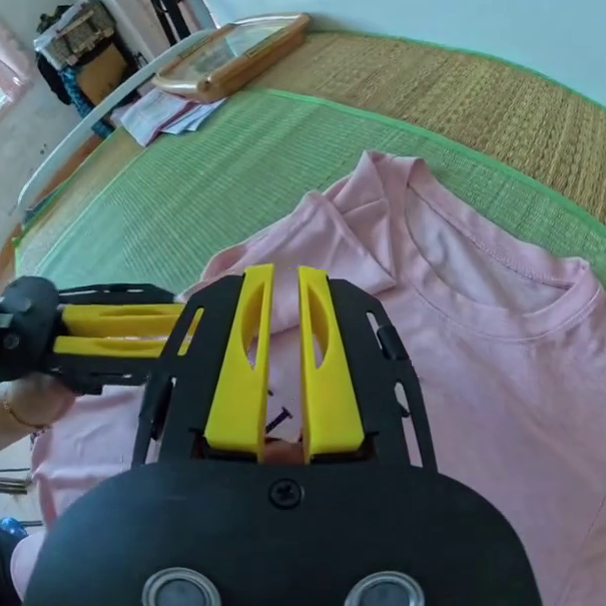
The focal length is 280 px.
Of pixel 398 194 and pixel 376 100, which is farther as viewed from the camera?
pixel 376 100

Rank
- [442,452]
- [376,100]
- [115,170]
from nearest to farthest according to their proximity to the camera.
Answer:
[442,452], [376,100], [115,170]

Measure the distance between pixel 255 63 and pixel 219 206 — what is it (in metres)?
0.42

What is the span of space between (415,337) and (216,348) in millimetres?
220

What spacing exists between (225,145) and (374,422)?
1.735 ft

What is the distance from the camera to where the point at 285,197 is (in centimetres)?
36.2

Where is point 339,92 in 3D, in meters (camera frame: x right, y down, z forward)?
(0.070, -0.377, 0.420)

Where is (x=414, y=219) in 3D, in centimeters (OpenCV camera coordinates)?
(12.6, -9.1, 29.5)

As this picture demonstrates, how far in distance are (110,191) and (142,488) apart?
721 millimetres

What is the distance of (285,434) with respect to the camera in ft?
0.84

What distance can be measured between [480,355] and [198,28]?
1384 millimetres

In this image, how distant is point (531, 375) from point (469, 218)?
17.5 centimetres

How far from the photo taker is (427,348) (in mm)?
248

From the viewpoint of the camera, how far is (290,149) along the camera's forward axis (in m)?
0.40

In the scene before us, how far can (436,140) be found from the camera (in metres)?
0.32

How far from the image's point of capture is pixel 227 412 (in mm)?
66

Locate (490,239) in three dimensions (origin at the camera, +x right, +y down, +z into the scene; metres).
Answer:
(0.202, -0.063, 0.260)

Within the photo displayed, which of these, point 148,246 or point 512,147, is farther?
point 148,246

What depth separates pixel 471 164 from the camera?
0.29 m

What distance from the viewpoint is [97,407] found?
330 mm

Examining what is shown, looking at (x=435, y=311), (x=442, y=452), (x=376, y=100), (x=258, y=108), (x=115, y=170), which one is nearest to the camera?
(x=442, y=452)

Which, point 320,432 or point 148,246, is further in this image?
point 148,246

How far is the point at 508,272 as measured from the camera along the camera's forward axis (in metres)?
0.24
